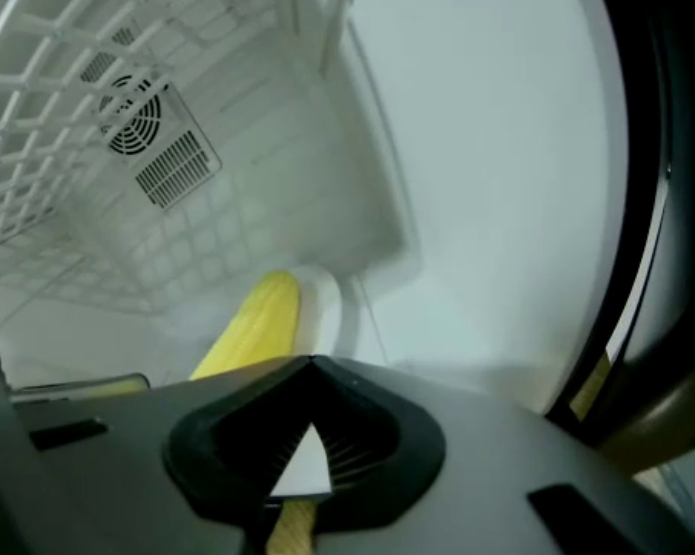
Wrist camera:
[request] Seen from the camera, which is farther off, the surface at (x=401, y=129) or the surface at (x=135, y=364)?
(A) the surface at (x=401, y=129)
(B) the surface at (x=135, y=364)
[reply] B
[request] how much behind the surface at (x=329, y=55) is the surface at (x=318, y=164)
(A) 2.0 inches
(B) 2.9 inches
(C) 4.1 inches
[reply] C
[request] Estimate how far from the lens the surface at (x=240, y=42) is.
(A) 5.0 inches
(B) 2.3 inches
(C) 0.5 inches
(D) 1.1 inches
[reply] A
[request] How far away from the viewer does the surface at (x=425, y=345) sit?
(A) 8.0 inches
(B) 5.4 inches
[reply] B
